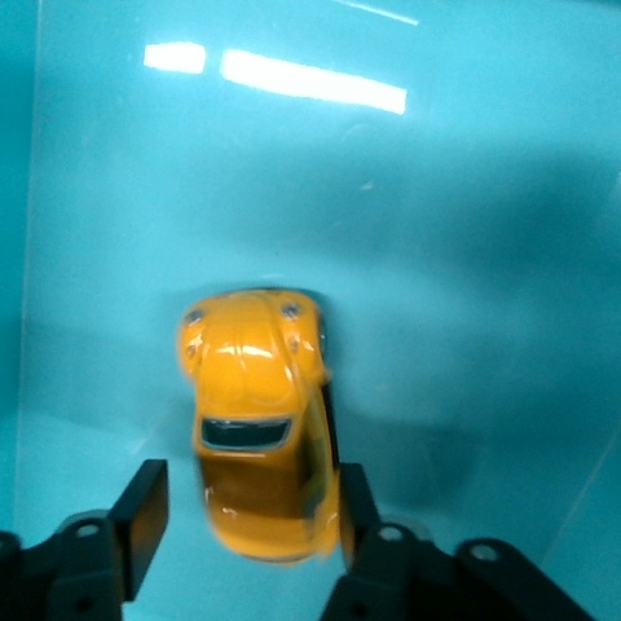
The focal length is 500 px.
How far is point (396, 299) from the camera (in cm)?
16.7
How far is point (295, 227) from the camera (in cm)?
16.5
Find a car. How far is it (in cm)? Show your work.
Pixel: (254, 427)
Endpoints: (244, 291), (278, 562)
Span in pixels = sqrt((278 - 244)^2 + (562 - 291)^2) = 273 px
Physical span: about 8.7 cm
Depth = focal length * physical span / span in pixels = 500 * 8.7 / 273 = 15.9 cm
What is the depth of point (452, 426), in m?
0.179
